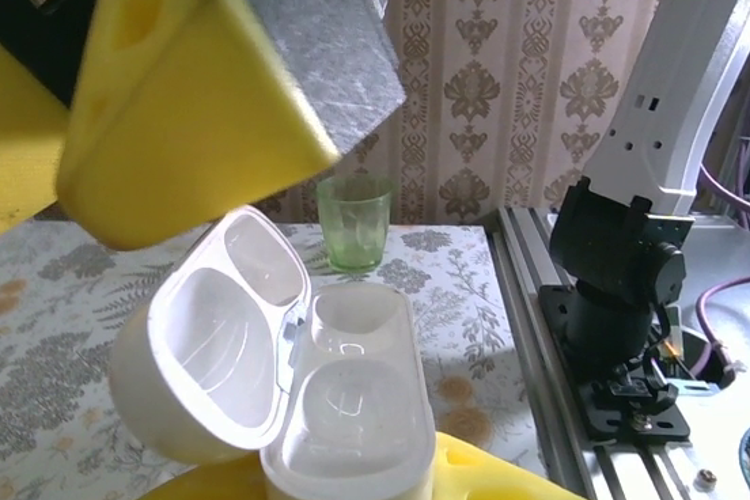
Subtracting the camera distance of the lid near (166,378) from that of the green cup near (362,249), is the result positive or negative?
positive
If the green cup near (362,249) tows the lid near (166,378) behind it, which way is the pair heading in the image, right or left?
right
To pass between the green cup near (362,249) and the lid near (166,378) without going around either, which side of the green cup near (362,249) should the fingers skim past, right or left?
left
